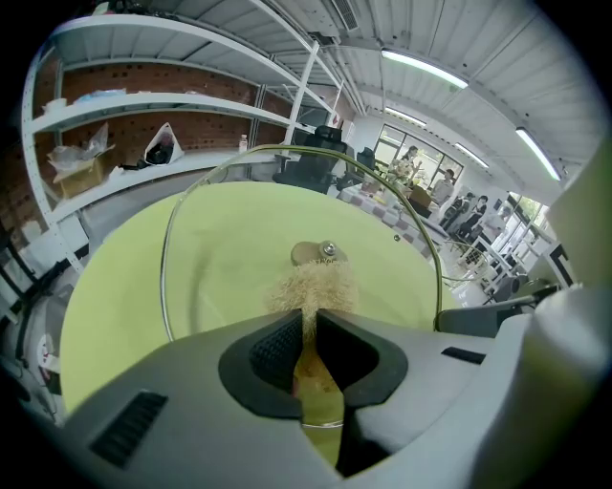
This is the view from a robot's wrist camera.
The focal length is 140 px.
The range from the camera to the spot at 205,308 is 108 mm.
Relative to the camera, the spot at 230,216 sits at a depth of 217 mm.
The camera's distance to the spot at 202,120 comes out to 1021 mm.
